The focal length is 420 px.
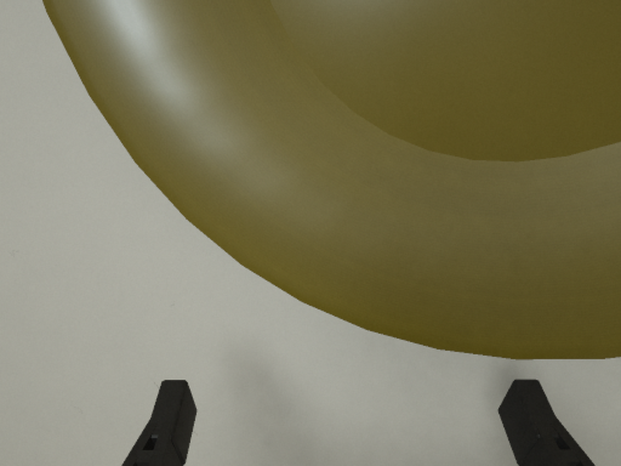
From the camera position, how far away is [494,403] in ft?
0.452

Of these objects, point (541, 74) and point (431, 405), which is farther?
point (431, 405)

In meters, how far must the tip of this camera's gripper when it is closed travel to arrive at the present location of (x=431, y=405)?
0.045

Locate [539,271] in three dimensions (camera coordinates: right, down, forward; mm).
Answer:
(56, 9, 103)

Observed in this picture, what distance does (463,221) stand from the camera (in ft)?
0.348

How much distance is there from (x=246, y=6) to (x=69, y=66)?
0.196 feet

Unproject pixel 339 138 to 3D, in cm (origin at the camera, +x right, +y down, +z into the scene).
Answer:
(0.7, -2.4, 10.7)

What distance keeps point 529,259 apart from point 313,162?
0.059 m

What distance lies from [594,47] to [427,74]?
0.035m

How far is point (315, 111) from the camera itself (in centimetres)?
10.6

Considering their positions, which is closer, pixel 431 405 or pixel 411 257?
pixel 411 257

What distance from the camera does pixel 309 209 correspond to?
10.9 centimetres

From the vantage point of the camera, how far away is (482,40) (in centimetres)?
9.4

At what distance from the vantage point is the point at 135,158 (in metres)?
0.106

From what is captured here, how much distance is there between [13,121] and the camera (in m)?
0.134

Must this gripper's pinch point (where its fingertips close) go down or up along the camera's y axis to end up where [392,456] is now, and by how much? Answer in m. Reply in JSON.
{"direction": "down", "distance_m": 0.039}

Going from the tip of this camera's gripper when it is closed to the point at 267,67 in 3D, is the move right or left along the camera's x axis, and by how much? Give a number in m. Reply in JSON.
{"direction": "left", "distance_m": 0.021}

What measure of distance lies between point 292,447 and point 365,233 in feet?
0.343

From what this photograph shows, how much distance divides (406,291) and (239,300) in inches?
2.39

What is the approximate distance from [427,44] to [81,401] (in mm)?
193

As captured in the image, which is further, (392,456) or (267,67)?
(392,456)

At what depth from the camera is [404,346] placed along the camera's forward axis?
13.6 cm

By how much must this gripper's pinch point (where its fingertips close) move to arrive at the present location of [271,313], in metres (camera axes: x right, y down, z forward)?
(-0.024, -0.017, 0.028)

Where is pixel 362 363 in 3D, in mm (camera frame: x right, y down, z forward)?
(18, 44, 143)

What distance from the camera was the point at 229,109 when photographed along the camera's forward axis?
0.344 ft
